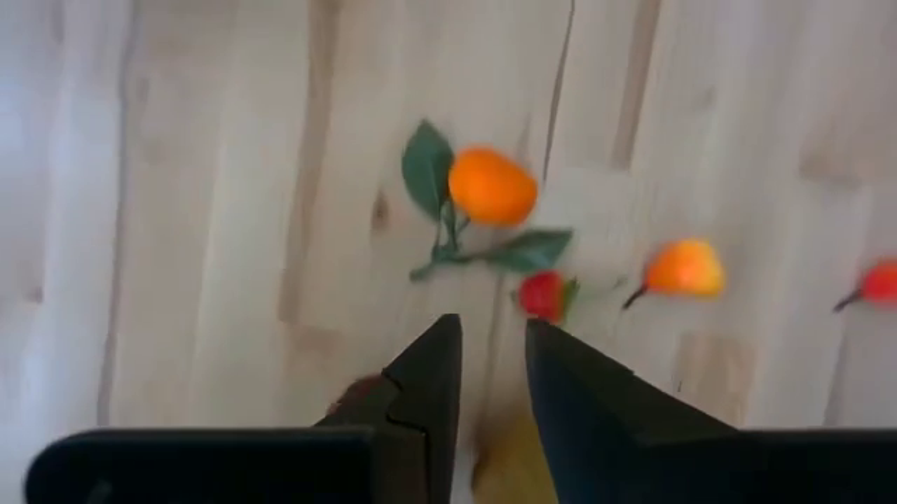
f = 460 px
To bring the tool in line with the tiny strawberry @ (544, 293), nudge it right.
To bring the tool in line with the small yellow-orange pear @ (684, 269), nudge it right.
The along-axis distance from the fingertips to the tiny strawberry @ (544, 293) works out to 12 centimeters.
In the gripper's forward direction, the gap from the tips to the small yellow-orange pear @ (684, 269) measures 11 centimeters.
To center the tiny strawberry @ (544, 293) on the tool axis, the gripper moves 4 centimeters right and 4 centimeters down.
